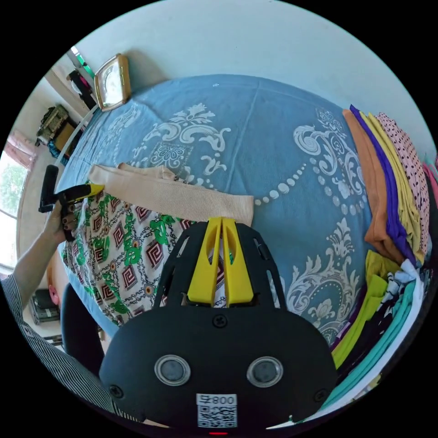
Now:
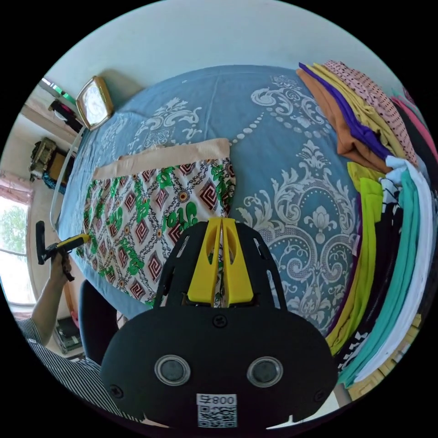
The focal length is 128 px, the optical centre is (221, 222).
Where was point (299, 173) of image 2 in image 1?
[323, 263]
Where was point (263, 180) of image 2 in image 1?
[284, 266]
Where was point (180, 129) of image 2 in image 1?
[199, 154]
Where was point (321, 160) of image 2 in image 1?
[347, 247]
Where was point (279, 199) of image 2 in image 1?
[294, 289]
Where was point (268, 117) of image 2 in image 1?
[310, 173]
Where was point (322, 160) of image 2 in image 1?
[348, 246]
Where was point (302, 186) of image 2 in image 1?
[320, 278]
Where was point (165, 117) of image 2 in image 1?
[183, 128]
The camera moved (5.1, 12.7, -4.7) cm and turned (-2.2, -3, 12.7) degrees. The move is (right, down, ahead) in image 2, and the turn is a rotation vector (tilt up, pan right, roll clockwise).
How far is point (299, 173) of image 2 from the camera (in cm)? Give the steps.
Match in image 1: (323, 263)
Lens distortion: too large to triangulate
Estimated depth ≈ 22.9 cm
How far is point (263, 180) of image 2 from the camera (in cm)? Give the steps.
Match in image 1: (284, 266)
Lens distortion: too large to triangulate
Estimated depth ≈ 24.7 cm
